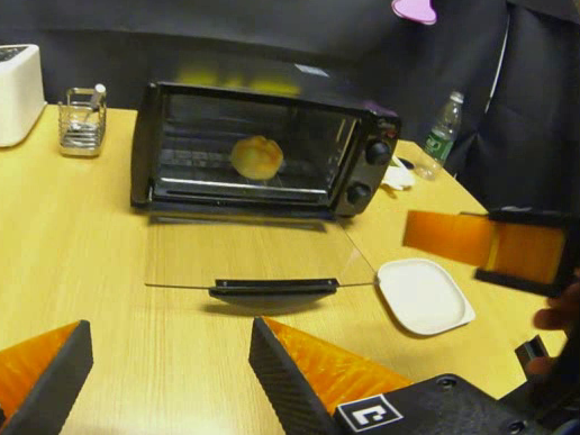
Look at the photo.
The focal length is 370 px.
Measure the straight-line distance from the electric oven at 264,150 to the dark bar handle at 275,288. Answer in cm.
Around 20.1 centimetres.
How far is the dark bar handle at 275,288 from where the picture was taken (cm)?
Around 34.3 centimetres.
I'd like to know the distance between the white plate at 423,295 and the spot at 433,74. Answer in cm.
Around 75.1 centimetres.
Which of the two, the spot at 433,74 or the spot at 119,160, is further from the camera?
The spot at 433,74.
